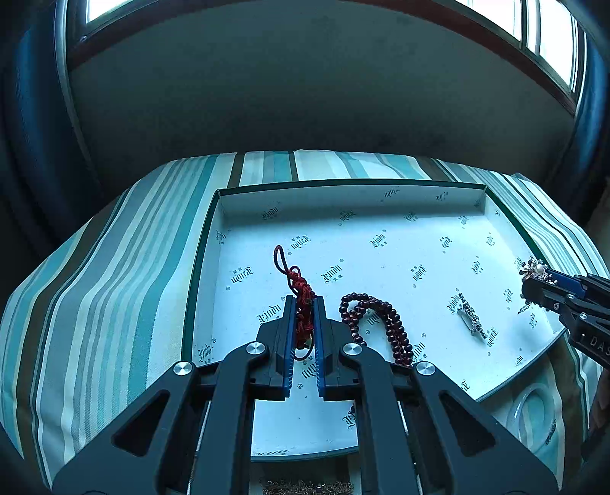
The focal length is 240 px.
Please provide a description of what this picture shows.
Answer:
A dark gripper is positioned around a red knotted cord above a shallow white box holding a beaded strand and a small silvery ornament, while a second gripper at the right holds a clustered ornament, all over a striped fabric surface near a window.
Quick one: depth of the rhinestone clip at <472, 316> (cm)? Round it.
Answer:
15
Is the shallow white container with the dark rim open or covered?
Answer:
The container is open at the top.
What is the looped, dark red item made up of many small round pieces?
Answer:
A string of beads
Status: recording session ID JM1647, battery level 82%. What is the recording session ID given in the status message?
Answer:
The recording session ID is JM1647.
